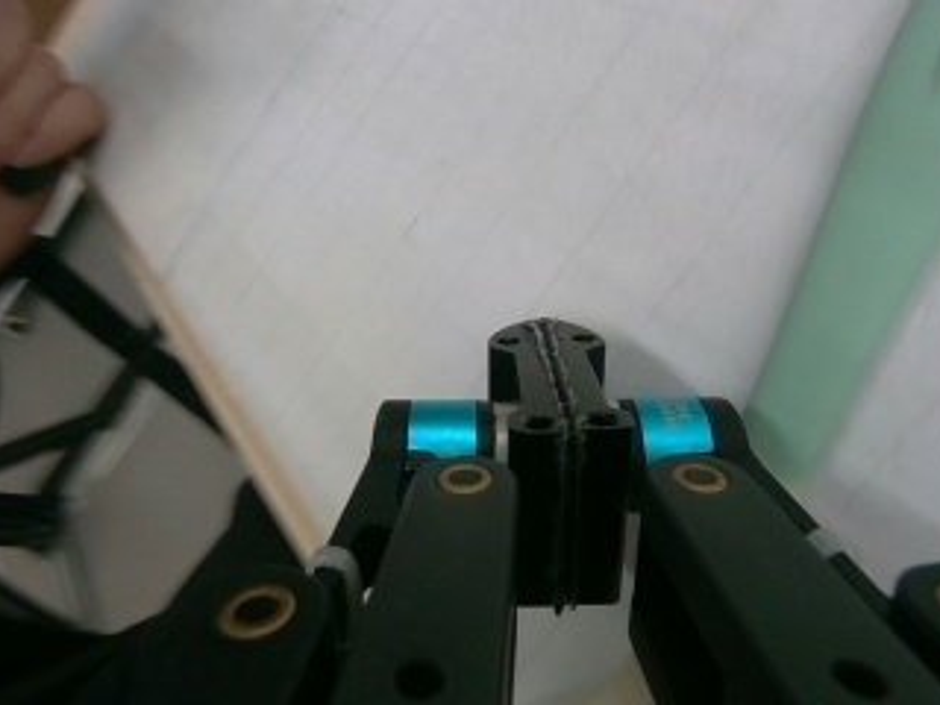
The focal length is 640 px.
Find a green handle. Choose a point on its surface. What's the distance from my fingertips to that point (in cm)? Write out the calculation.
Where the fingertips would meet: pixel (527, 388), depth ≈ 11.2 cm
Green handle: pixel (912, 189), depth ≈ 8.9 cm
Ahead = object depth − fingertip depth = 8.9 − 11.2 = -2.3 cm
Right of the fingertips ≈ 5.3 cm
Down from the fingertips ≈ -2.9 cm
Total distance = √(ahead² + right² + down²) = √((-2.3)² + 5.3² + (-2.9)²) = 6.5 cm
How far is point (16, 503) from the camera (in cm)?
135.9
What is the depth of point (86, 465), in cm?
142.2
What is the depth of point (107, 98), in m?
0.271
